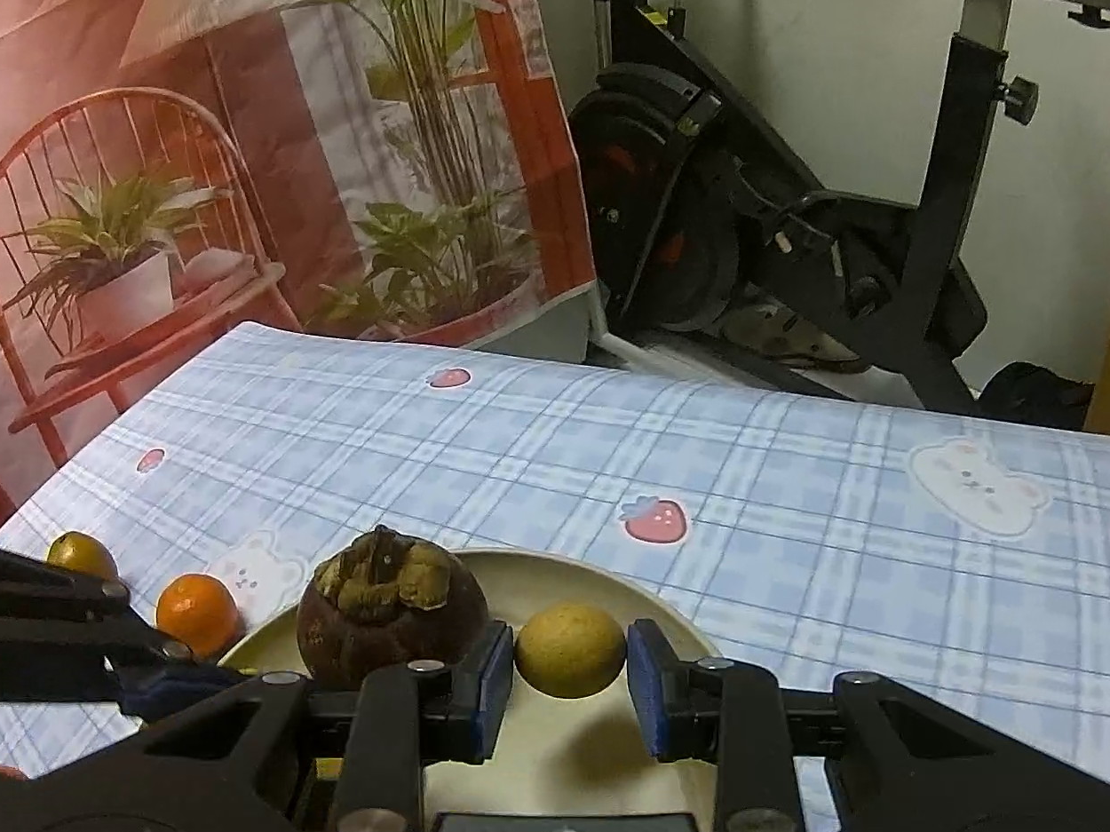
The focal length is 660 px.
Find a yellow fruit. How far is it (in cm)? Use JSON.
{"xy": [567, 645], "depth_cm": 13.0}
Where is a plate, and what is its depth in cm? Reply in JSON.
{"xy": [567, 757], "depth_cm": 18.1}
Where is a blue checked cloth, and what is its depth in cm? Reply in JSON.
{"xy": [1085, 593], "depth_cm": 18.0}
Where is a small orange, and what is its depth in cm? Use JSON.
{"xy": [197, 609], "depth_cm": 23.5}
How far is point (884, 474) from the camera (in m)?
0.25
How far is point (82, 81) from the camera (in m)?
0.54
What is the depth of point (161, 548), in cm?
31.3
